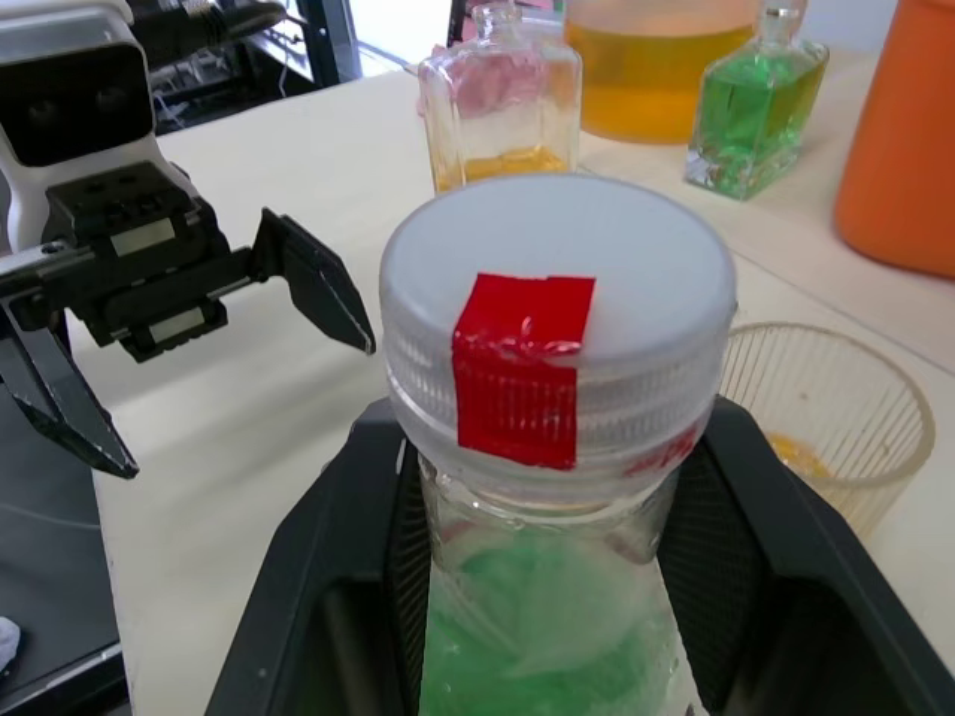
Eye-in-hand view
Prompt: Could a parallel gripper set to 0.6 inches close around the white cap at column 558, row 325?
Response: no

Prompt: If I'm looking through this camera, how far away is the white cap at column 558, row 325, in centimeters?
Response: I'd say 5.4 centimeters.

